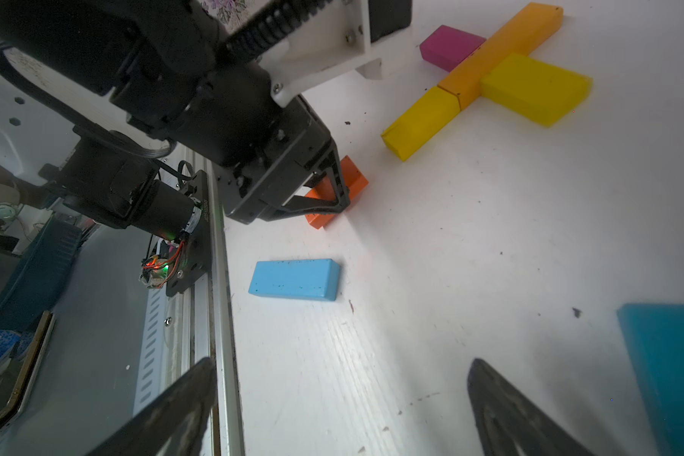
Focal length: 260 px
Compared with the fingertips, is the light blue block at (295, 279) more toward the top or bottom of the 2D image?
Top.

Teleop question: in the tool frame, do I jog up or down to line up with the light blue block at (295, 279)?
Down.

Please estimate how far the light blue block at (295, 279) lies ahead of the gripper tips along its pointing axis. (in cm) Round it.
11 cm.

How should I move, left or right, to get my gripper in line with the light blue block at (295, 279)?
Left.

